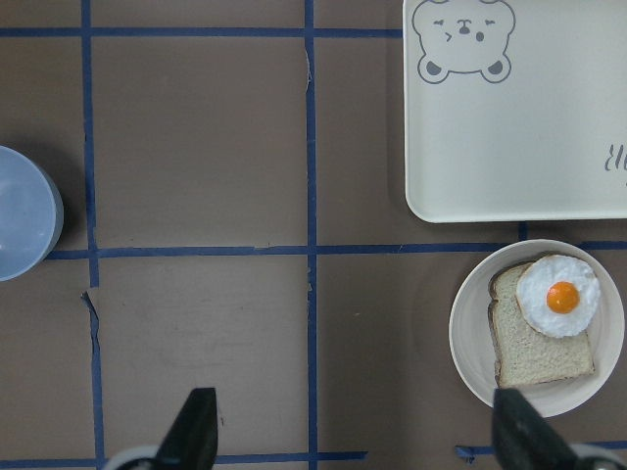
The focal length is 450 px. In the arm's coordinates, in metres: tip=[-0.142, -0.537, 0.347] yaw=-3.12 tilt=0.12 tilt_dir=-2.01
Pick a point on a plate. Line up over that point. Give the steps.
Plate: at (555, 397)
Going straight down, the gripper lands at: (314, 285)
Error right in the image ~ 0.268 m
Error up in the image ~ -0.132 m
Image right, in the arm's axes = (cos(yaw), sin(yaw)) = (cos(-3.12), sin(-3.12)) = (-1.000, -0.022)
Image up, in the arm's axes = (-sin(yaw), cos(yaw)) = (0.022, -1.000)
Move = error right * image right + error up * image up = 0.268 * (-1.000, -0.022) + (-0.132) * (0.022, -1.000) = (-0.271, 0.126) m
New position = tip + move = (-0.142, -0.537) + (-0.271, 0.126) = (-0.413, -0.411) m
Distance to move = sqrt((-0.271)**2 + 0.126**2) = 0.299 m
Lined up already (within 0.02 m)? 0.299 >= 0.02, so no
